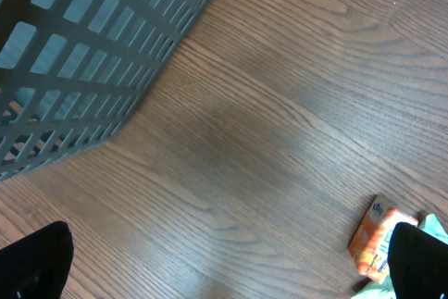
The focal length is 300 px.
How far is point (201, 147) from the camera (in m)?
0.374
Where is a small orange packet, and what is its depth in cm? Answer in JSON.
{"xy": [369, 243], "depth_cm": 29.7}
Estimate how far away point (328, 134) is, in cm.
34.7
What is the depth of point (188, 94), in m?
0.374
